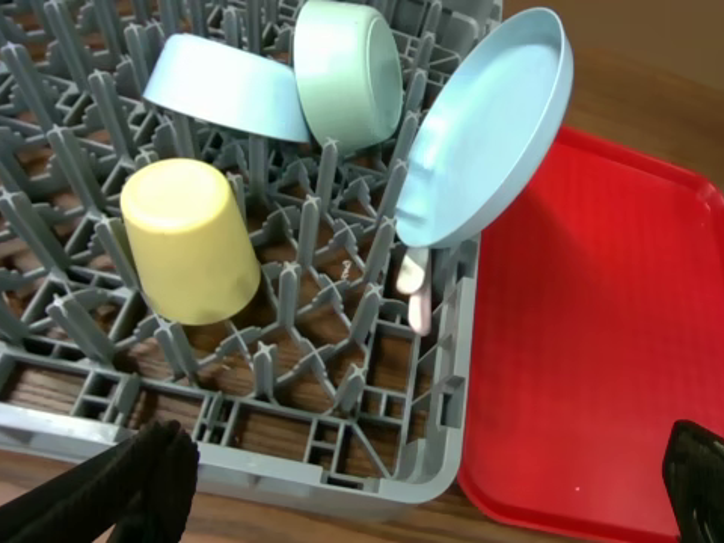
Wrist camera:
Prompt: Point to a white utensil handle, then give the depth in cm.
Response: (418, 294), 35.5 centimetres

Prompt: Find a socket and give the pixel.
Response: no socket visible

